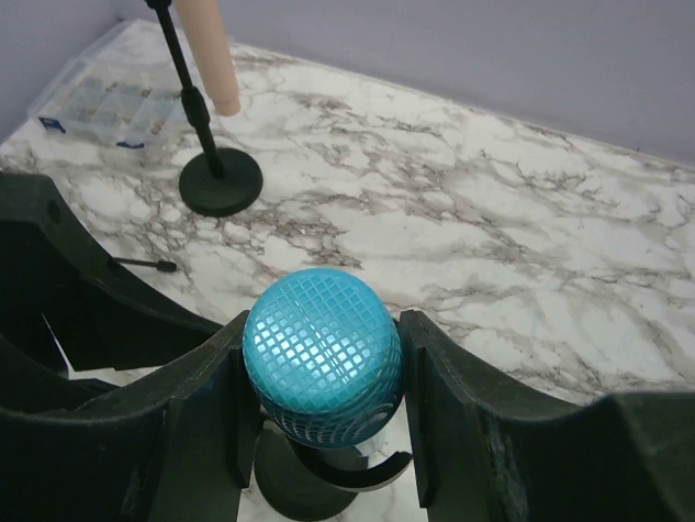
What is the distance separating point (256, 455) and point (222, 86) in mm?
351

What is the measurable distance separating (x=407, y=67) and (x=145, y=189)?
0.426m

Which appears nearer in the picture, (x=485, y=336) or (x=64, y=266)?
(x=64, y=266)

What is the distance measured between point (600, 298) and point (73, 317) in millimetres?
536

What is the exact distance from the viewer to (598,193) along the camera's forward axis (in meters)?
0.586

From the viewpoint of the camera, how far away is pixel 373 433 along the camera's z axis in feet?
0.389

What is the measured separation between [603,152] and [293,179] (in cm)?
45.3

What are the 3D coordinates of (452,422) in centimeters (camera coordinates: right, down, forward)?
(1.7, 2.6, 6.9)

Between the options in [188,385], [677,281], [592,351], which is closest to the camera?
[188,385]

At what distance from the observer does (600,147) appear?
629 millimetres

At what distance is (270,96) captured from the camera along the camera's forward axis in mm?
672

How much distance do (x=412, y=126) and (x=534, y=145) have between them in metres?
0.181

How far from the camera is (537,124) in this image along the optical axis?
65.0 cm

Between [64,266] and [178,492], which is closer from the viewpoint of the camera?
[178,492]

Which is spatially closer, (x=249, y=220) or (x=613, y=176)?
(x=249, y=220)

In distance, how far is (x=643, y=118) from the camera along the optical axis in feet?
1.937

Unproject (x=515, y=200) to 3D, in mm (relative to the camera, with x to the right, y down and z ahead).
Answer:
(226, -81, 577)

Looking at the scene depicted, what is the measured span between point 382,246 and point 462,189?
0.479 feet

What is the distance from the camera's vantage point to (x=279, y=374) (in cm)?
10.5

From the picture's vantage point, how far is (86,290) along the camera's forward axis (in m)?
0.141

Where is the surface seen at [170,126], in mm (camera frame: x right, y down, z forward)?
(-252, -191, 614)

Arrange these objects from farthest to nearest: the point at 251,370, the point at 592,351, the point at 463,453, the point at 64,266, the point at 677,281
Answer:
1. the point at 677,281
2. the point at 592,351
3. the point at 64,266
4. the point at 251,370
5. the point at 463,453

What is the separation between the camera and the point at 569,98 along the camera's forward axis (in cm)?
60.8
